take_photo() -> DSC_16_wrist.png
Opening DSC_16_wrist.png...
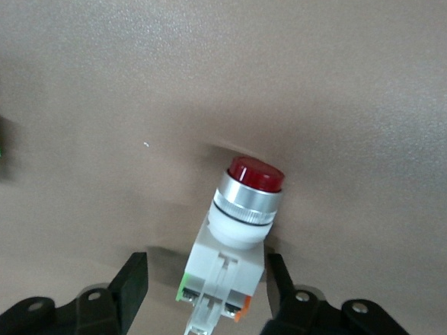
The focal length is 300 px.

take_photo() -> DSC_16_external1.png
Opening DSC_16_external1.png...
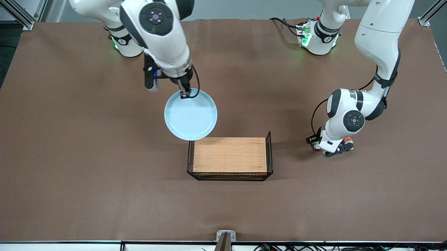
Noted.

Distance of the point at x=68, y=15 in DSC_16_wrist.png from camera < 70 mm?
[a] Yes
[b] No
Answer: [b] No
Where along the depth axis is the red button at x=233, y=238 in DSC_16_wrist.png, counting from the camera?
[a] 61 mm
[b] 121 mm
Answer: [b] 121 mm
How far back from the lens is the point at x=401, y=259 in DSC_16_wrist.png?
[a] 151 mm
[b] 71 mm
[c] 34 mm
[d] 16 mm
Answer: [a] 151 mm
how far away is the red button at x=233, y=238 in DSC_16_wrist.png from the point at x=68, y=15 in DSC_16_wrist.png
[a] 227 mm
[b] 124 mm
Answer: [b] 124 mm
